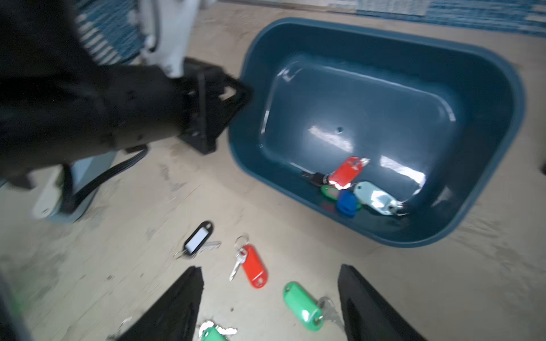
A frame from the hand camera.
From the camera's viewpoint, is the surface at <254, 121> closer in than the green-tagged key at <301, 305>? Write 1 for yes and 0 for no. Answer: 0
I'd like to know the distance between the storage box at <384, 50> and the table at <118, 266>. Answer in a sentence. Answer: Taking depth into account, the storage box at <384, 50> and the table at <118, 266> are 40.8 centimetres apart.
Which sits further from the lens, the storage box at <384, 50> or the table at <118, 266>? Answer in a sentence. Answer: Out of the table at <118, 266> and the storage box at <384, 50>, the one further from the camera is the table.
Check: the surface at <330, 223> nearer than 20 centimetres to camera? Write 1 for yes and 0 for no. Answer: 0
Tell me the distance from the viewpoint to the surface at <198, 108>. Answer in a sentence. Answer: From the lens, the surface at <198, 108> is about 15.5 centimetres away.
